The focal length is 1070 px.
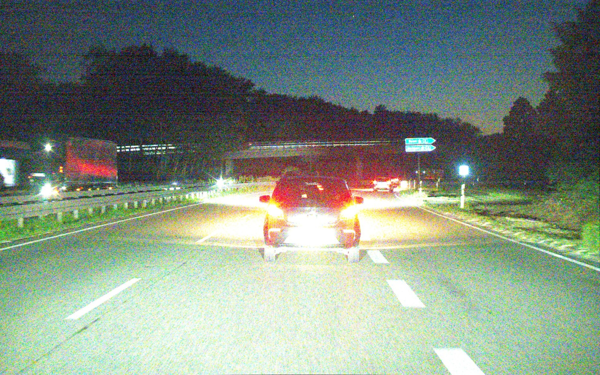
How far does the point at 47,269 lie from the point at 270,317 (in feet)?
20.5

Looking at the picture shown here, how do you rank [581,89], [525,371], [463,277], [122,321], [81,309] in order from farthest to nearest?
[581,89] > [463,277] > [81,309] > [122,321] > [525,371]

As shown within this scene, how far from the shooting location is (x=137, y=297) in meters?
12.9

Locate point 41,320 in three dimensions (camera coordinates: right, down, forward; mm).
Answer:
(-2615, 1384, 10893)

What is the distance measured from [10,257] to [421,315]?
9606 millimetres

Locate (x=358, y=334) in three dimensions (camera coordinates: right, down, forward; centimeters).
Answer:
(58, 143, 1022)

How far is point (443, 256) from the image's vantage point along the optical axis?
1998 centimetres

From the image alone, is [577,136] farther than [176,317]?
Yes

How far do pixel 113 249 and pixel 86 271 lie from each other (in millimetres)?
4483

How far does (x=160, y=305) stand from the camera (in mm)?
12235

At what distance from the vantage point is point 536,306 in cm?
1253

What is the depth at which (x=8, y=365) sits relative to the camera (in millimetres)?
8461

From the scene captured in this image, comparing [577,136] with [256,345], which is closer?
[256,345]

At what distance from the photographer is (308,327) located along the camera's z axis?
1062 centimetres

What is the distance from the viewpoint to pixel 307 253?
16.8m

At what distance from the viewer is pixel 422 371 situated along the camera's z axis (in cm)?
842

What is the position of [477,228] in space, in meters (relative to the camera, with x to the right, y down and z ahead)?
(5.02, 1.24, 29.98)

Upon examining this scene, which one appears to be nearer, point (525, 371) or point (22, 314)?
point (525, 371)

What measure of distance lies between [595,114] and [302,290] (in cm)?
1833

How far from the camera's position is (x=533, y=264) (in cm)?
1828

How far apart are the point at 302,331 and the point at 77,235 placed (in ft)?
51.0

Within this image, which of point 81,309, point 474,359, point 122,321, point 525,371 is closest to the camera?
point 525,371

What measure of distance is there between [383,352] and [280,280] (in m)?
6.00
